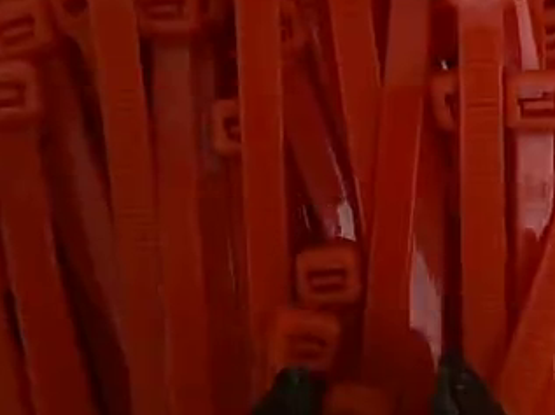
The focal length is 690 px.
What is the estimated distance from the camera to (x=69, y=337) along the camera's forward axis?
0.326ft

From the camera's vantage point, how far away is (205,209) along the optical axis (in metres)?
0.098

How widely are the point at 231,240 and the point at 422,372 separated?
0.032 meters

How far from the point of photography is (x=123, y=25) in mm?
93

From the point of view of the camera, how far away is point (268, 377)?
0.096 meters

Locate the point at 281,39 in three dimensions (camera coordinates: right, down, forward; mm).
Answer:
(1, -23, 94)

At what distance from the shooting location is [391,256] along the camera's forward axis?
0.094 m

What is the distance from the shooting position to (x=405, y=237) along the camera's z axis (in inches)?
3.71

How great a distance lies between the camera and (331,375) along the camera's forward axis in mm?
97

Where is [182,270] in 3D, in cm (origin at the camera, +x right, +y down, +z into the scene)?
(-1.3, 0.8, 9.7)

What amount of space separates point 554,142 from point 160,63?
56 mm

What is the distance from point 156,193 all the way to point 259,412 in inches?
1.31

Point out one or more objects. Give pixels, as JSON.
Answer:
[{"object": "red cable tie", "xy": [401, 161]}]

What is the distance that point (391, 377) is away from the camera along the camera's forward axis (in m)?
0.096

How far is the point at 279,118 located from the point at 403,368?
0.127 feet
